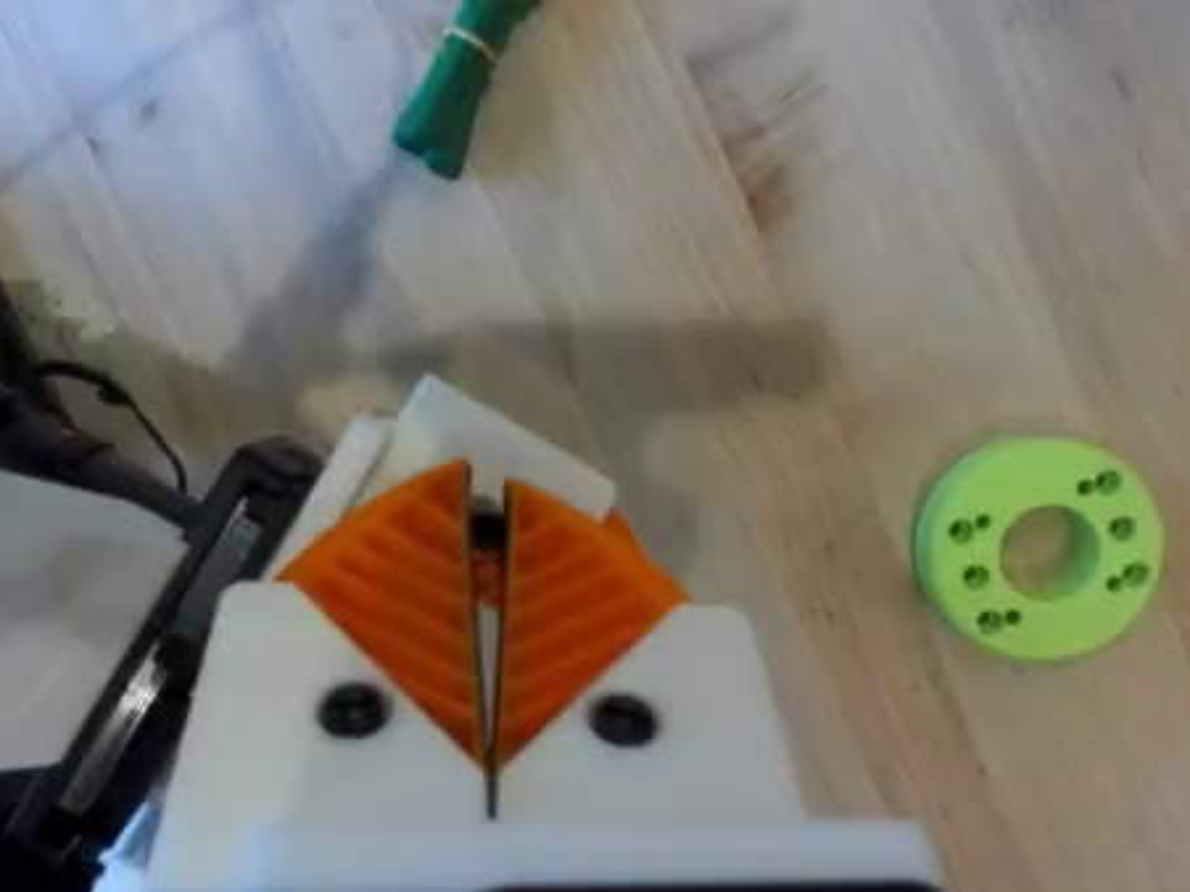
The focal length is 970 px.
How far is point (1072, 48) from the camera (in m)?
0.369
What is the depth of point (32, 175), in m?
0.393
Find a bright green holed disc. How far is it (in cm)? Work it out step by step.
Pixel: (1022, 476)
Edges: (914, 550), (1162, 550)
Span in the image = 1162 - 914 = 248 px
Physical span ≈ 9.1 cm
Depth = focal length * physical span / span in the image = 970 * 9.1 / 248 = 35.6 cm
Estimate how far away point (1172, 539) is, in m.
0.389
